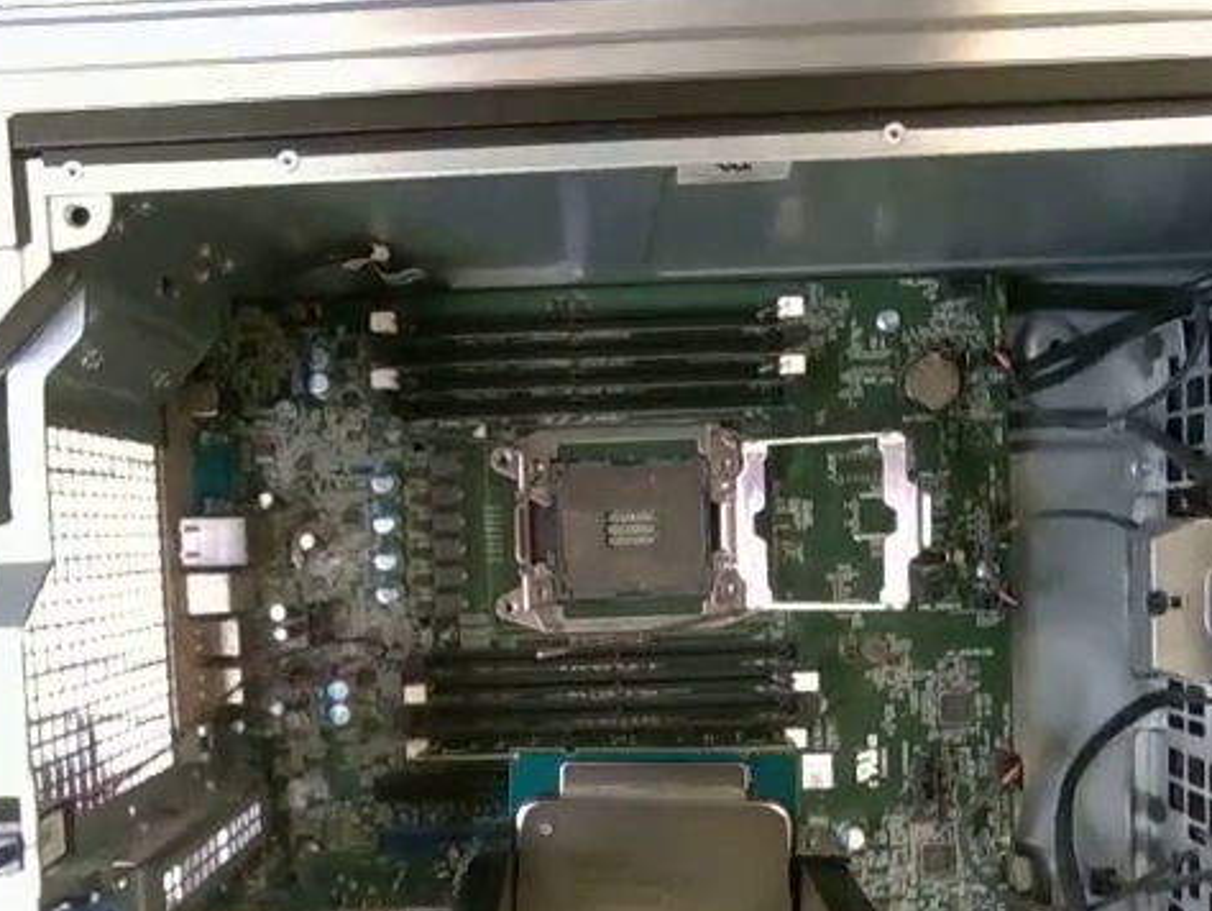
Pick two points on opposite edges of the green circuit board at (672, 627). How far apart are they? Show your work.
True size ≈ 28.4 cm
Edges: (259, 639), (1007, 619)
Size in pixels = sqrt((1007 - 259)^2 + (639 - 619)^2) = 748 px
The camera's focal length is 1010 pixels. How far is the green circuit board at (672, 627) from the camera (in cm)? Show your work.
Depth = focal length * true size / size in pixels = 1010 * 28.4 / 748 = 38.3 cm
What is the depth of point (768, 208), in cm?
29.7
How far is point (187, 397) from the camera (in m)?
0.357
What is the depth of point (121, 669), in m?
0.312
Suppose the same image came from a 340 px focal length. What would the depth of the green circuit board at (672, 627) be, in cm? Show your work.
Depth = focal length * true size / size in pixels = 340 * 28.4 / 748 = 12.9 cm
